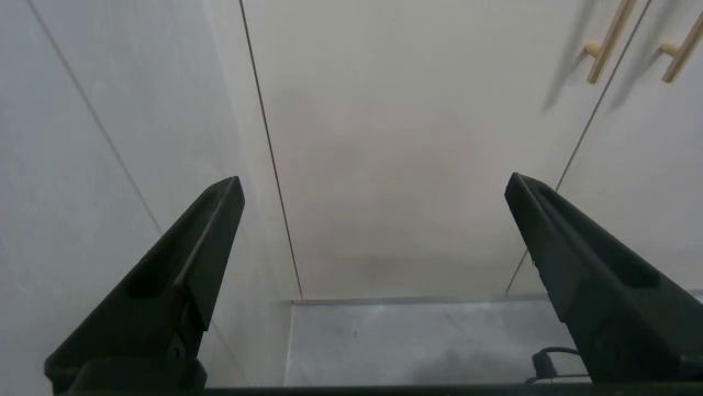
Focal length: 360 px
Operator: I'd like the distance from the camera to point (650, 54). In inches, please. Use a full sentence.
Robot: In this image, the depth of point (650, 54) is roughly 14.0 in.
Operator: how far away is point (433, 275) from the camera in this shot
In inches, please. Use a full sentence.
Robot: The photo places point (433, 275) at a depth of 24.5 in.
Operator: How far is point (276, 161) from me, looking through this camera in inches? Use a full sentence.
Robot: The distance from the camera to point (276, 161) comes out to 18.0 in.
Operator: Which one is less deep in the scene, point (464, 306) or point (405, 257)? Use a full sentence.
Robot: Of point (464, 306) and point (405, 257), the one in front from the camera's view is point (405, 257).
